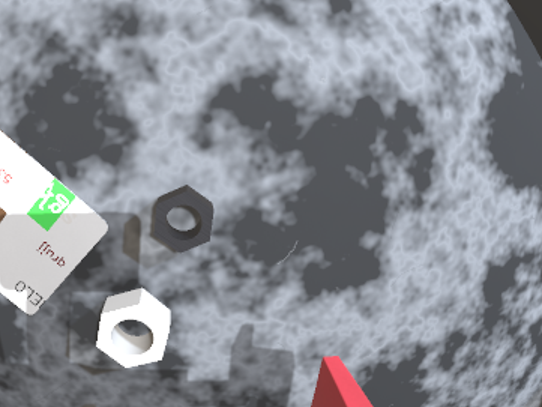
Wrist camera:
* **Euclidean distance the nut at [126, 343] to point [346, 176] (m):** 0.11
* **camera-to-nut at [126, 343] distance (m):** 0.15
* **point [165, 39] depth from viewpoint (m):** 0.13
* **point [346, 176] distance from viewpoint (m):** 0.16
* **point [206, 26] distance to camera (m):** 0.13
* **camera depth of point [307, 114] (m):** 0.15
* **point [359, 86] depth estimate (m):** 0.15
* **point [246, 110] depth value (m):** 0.14
